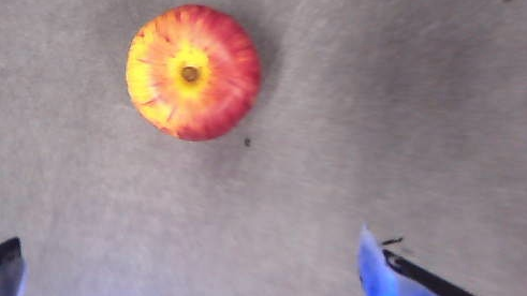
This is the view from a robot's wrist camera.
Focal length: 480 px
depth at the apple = 24.2 cm
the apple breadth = 6.7 cm
